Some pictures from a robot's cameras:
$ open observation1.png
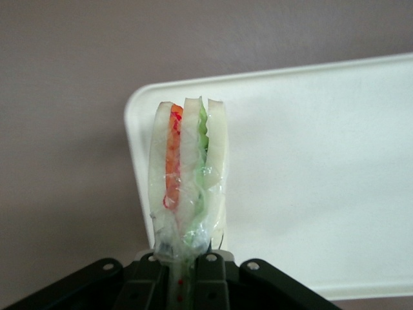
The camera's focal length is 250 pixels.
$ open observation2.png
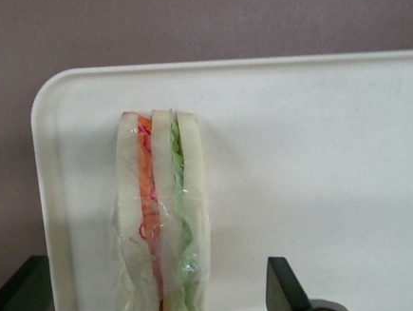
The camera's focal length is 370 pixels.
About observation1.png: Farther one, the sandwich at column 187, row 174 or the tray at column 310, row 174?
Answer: the tray
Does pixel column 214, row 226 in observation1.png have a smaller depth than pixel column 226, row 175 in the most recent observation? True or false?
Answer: true
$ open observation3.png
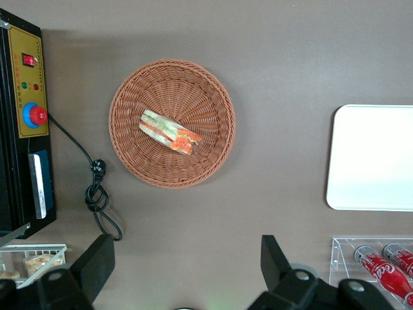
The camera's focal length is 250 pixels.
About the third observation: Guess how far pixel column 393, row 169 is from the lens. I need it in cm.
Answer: 62.5 centimetres
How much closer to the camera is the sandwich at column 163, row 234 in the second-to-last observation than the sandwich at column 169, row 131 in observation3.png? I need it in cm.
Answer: 32.0 centimetres
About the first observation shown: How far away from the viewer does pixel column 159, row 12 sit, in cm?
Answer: 23.4 centimetres
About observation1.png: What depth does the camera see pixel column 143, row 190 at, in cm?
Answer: 27.8 centimetres
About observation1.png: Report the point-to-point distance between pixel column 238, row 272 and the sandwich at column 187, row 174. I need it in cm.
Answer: 5.8 centimetres
